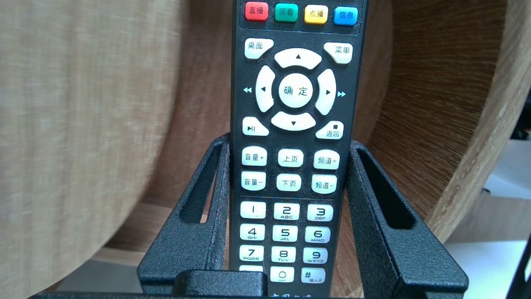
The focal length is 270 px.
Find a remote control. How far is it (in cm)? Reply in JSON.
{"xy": [297, 36], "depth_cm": 10.1}
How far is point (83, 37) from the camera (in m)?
0.126
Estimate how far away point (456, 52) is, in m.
0.170
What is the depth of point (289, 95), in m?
0.105
